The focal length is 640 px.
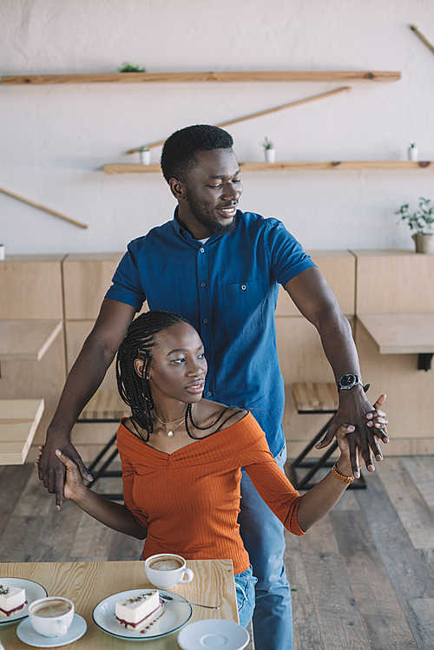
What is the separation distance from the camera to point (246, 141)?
357 cm

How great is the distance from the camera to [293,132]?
357 cm

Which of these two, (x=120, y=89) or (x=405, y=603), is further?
(x=120, y=89)

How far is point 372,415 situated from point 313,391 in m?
2.18

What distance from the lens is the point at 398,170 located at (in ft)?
11.9

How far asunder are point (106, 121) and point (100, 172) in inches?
11.1

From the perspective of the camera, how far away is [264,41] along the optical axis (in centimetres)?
345

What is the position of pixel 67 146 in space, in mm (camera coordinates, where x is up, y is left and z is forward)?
(1004, 841, 3586)

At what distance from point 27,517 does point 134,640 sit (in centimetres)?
222

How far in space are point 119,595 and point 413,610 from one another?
156 cm

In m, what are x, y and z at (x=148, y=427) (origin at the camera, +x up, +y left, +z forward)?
(-0.25, 0.16, 1.54)

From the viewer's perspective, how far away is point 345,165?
346 cm

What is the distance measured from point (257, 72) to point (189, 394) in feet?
7.97

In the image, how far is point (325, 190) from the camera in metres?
3.65

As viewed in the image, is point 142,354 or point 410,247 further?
point 410,247

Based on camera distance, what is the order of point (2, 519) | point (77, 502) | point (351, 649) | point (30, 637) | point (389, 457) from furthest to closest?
point (389, 457) > point (2, 519) > point (351, 649) > point (77, 502) > point (30, 637)

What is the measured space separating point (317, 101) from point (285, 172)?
0.42m

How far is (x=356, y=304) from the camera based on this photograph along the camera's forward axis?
3506mm

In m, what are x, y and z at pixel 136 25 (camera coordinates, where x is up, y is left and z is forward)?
(1.60, 0.43, 3.42)

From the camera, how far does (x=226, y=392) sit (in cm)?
181

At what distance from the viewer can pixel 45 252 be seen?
3705mm

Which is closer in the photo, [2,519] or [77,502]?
[77,502]

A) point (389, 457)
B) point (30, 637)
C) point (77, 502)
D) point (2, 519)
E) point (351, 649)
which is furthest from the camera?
point (389, 457)
